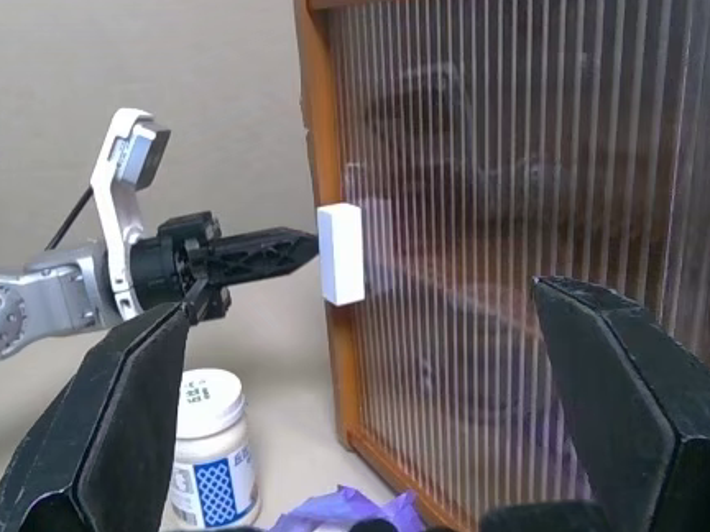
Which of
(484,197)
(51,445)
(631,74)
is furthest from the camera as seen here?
(484,197)

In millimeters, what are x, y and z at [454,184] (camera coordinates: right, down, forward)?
(43, -35, 288)

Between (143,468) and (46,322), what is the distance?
1.026 feet

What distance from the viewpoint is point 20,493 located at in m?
0.06

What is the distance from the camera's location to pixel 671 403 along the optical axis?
74 mm

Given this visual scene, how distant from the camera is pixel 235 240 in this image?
1.213ft

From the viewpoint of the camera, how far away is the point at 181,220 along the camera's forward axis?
14.46 inches

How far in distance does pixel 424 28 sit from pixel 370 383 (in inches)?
8.12

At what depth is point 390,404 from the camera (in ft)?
1.23

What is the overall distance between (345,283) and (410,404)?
0.07m

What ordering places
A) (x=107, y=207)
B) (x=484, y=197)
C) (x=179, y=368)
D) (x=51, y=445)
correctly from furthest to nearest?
1. (x=107, y=207)
2. (x=484, y=197)
3. (x=179, y=368)
4. (x=51, y=445)

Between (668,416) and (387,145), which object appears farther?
(387,145)

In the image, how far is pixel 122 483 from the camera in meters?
0.07

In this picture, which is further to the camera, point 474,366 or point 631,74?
point 474,366

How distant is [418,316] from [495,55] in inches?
5.28

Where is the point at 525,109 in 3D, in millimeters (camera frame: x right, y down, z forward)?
(62, -57, 244)

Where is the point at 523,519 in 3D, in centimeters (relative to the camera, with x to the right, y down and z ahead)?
(1.6, 2.4, 6.4)

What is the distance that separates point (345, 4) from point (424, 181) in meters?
0.10

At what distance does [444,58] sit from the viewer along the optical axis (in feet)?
0.90

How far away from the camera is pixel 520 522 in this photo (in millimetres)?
64

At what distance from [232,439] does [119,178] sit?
0.16 meters

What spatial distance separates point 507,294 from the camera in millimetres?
273

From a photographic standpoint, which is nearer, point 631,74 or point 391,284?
point 631,74
